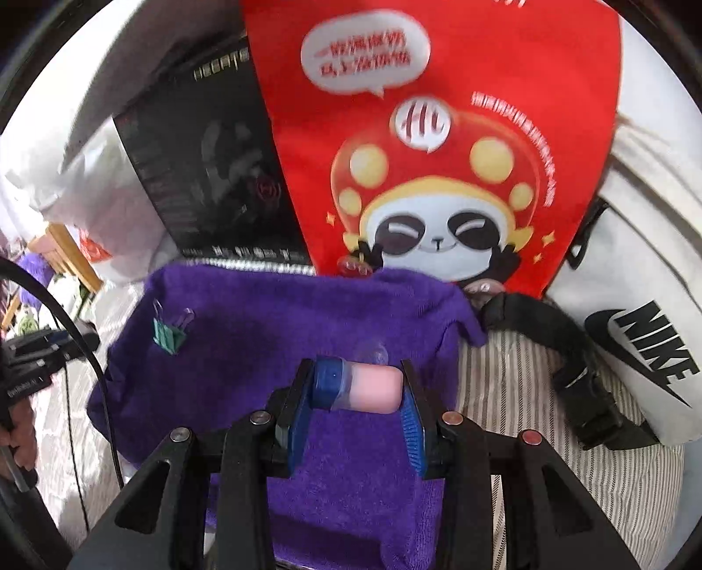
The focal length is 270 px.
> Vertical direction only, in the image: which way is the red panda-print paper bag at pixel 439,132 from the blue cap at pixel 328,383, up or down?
Up.
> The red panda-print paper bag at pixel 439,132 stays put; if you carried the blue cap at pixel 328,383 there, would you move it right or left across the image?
Right.
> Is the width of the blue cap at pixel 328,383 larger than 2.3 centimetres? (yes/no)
No.
